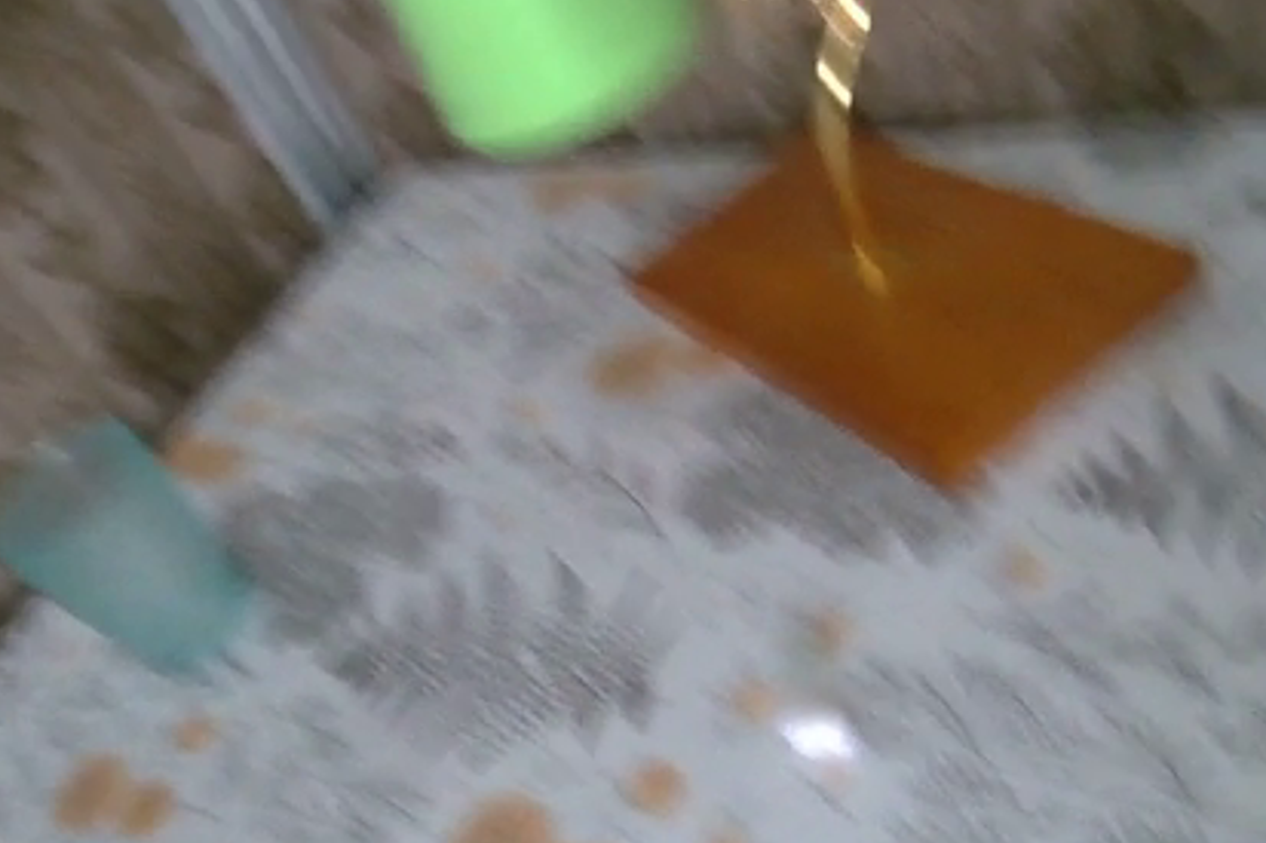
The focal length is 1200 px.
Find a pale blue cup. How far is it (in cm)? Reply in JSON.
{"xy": [90, 525], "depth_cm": 47.5}
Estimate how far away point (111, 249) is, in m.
0.732
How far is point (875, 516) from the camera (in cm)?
42.4
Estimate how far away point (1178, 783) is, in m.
0.320
